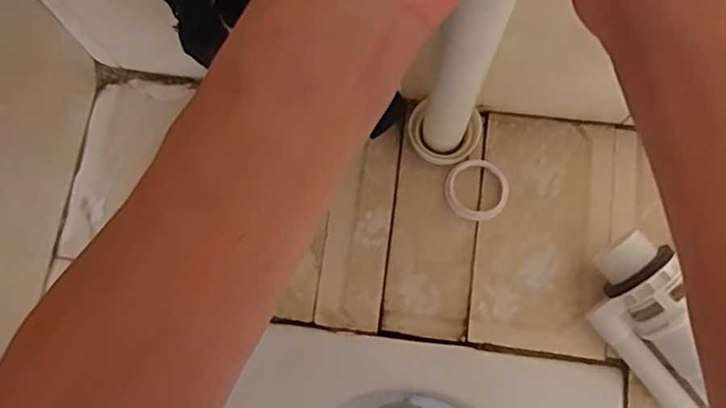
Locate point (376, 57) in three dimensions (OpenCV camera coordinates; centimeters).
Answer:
(0.4, -4.7, 19.5)

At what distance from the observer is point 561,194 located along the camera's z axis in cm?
70.3

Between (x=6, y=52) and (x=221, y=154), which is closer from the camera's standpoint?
(x=221, y=154)

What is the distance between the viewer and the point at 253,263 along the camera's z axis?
0.220 m

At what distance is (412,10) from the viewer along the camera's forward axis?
7.63 inches

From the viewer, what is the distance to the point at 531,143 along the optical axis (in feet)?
2.364

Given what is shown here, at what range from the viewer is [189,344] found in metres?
0.225

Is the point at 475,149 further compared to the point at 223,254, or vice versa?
the point at 475,149

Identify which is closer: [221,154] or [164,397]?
[221,154]

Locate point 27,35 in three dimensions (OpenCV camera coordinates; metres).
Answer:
(-0.335, -0.169, 0.612)

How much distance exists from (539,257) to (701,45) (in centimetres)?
50.7

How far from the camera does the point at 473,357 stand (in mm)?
662

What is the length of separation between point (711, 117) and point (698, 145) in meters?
0.010

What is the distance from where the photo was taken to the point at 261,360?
26.17 inches

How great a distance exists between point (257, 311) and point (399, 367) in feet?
1.490

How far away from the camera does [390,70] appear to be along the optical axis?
20.3 cm

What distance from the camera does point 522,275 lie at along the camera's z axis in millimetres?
682

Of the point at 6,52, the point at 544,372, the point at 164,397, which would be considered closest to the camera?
the point at 164,397

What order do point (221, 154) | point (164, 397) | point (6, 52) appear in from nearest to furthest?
point (221, 154)
point (164, 397)
point (6, 52)

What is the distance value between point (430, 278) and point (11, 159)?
17.41 inches

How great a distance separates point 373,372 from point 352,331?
4.9 cm

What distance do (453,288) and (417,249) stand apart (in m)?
0.059

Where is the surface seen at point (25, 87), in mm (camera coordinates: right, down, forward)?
(-352, -121, 637)
